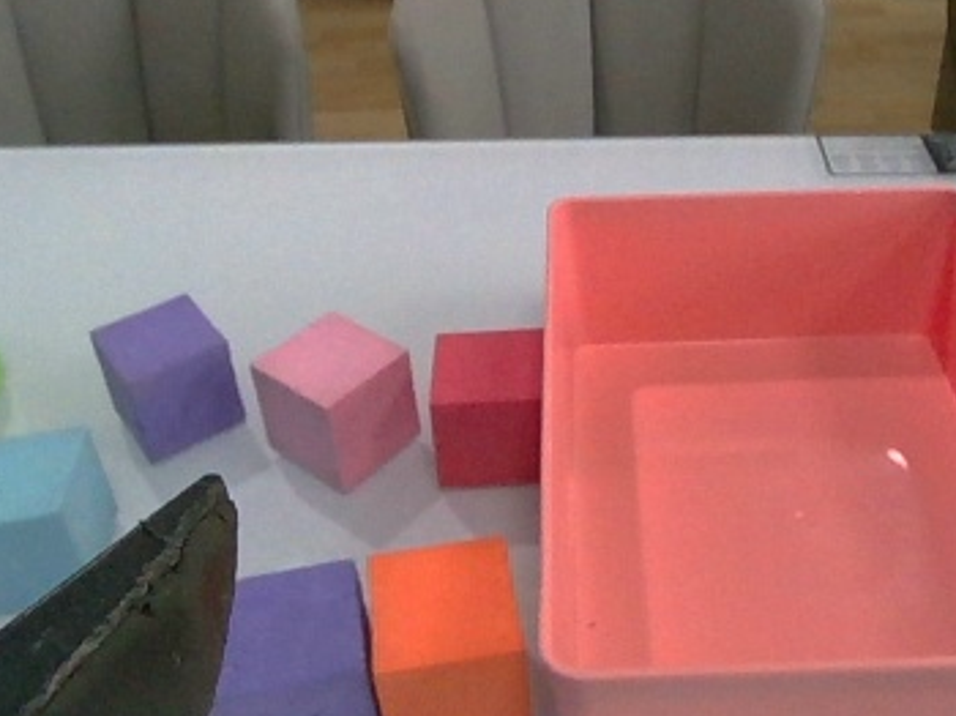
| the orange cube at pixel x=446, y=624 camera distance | 0.44 metres. |
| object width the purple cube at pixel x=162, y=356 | 0.07 metres. |
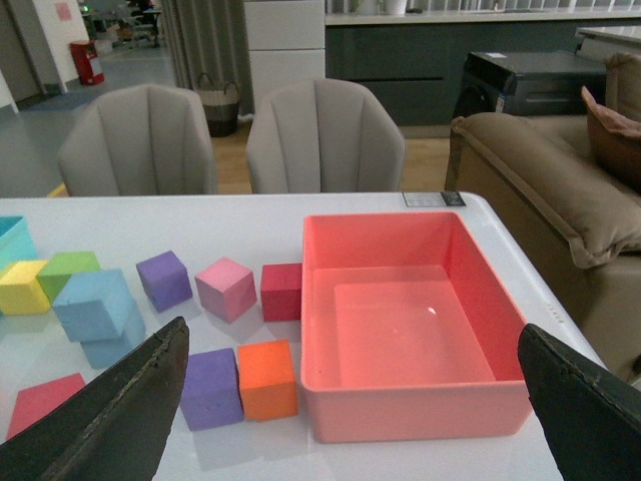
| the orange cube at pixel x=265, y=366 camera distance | 0.44 metres. |
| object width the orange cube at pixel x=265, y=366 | 0.06 metres. |
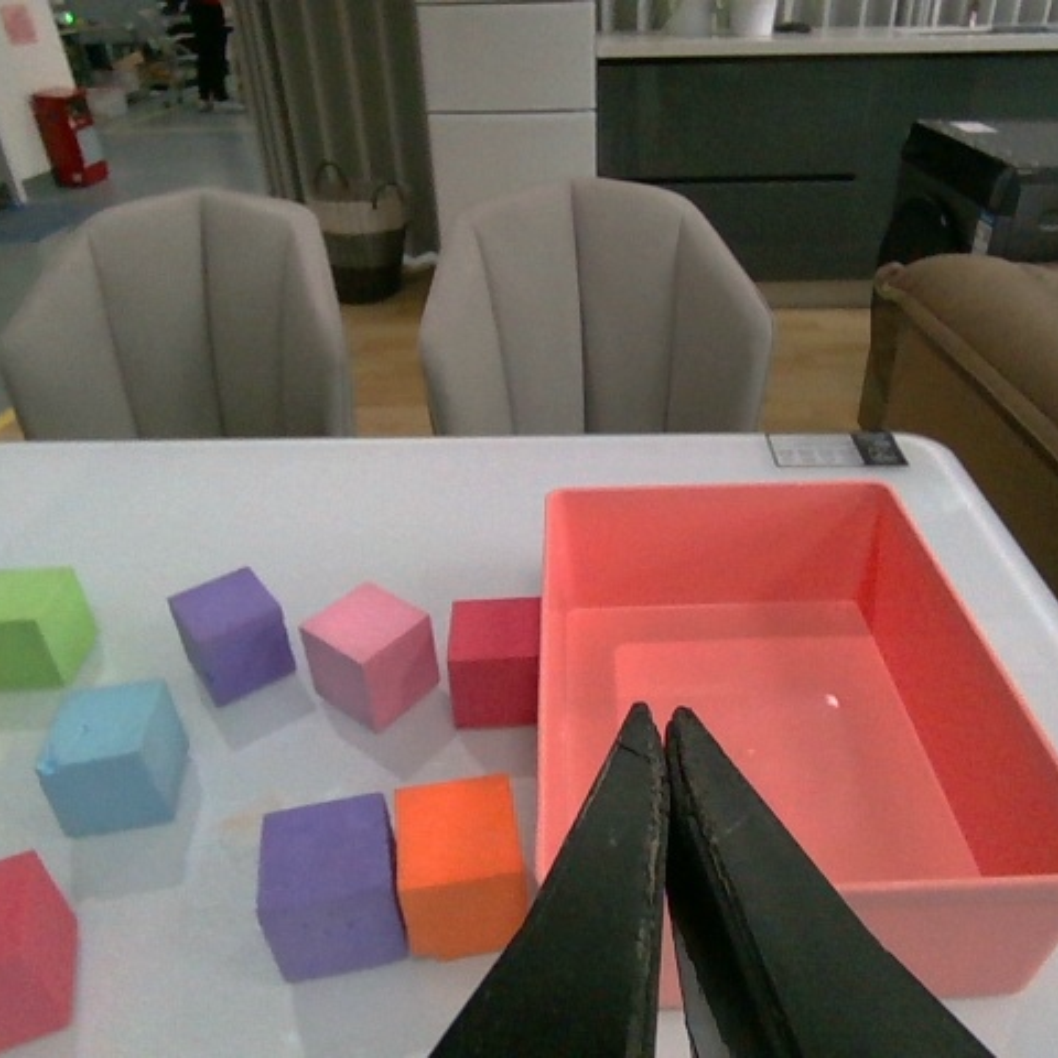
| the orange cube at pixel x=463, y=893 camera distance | 0.41 metres. |
